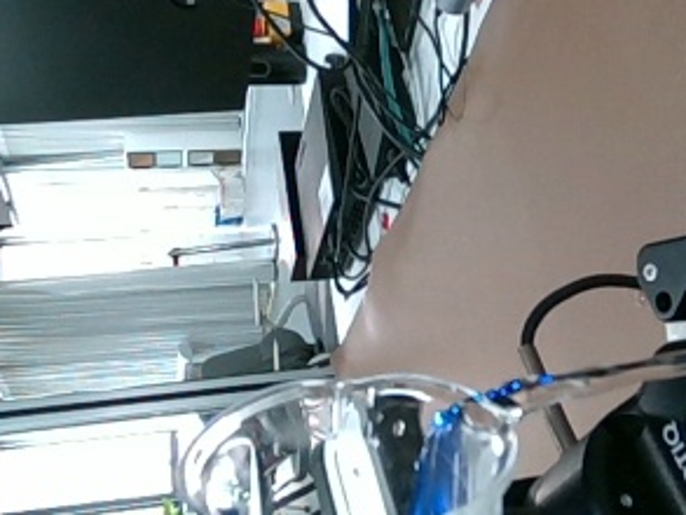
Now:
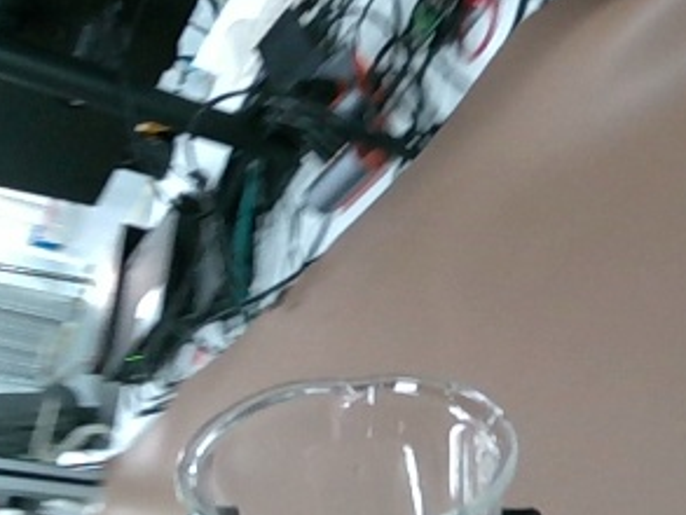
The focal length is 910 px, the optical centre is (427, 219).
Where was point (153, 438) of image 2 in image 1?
[364, 316]
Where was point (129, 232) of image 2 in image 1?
[286, 138]
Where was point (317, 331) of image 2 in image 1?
[490, 124]
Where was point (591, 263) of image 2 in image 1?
out of view
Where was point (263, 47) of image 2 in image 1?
out of view
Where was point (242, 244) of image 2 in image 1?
[392, 84]
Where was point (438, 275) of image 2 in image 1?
out of view
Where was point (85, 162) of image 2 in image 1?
[220, 64]
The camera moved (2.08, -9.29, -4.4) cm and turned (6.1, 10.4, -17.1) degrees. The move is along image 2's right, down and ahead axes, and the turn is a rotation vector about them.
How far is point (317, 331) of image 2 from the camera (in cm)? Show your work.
In image 1: (490, 124)
Lens distortion: small
Corrected for the turn = (490, 124) rotated by (-6.1, -10.4, 17.1) degrees = (337, 218)
Disparity in y = 218 - 331 = -113 px
Pixels from centre = 218 - 219 = -1 px
Depth = (focal length * move down - pixels from centre * move ahead) / disparity = (910 * (-9.29) - (-1) * (-4.4)) / (-113) = (-8453.9 - 4.4) / (-113) = -8458.3 / (-113) = 74.9 cm
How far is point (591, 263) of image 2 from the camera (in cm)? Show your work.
In image 1: out of view, so can't triangulate
Depth ≈ 45.5 cm
